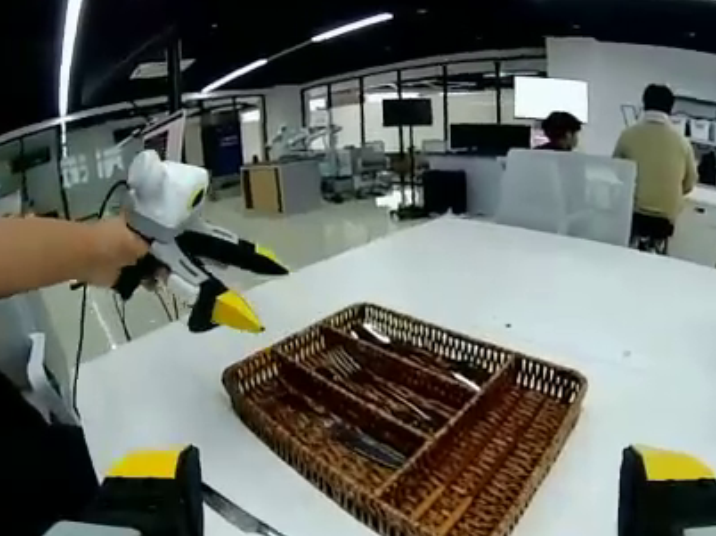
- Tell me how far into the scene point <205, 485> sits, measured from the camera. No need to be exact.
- 0.32 m, roughly.
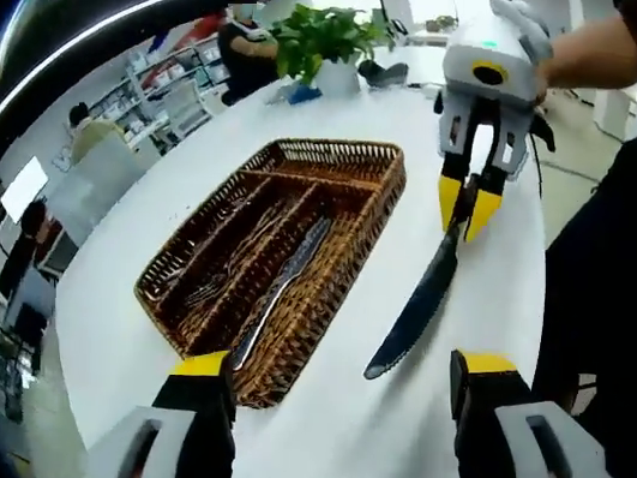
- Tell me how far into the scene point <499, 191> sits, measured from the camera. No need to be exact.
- 0.16 m, roughly.
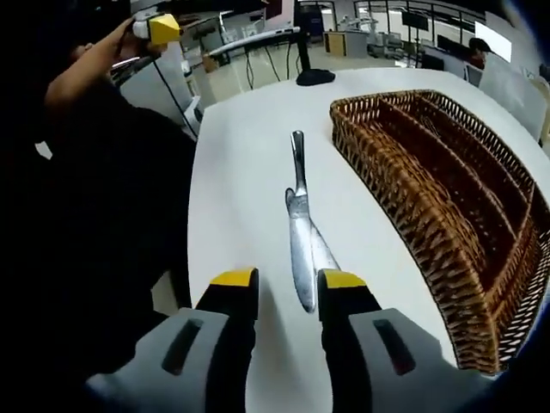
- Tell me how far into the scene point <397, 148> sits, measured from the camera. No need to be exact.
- 0.20 m, roughly.
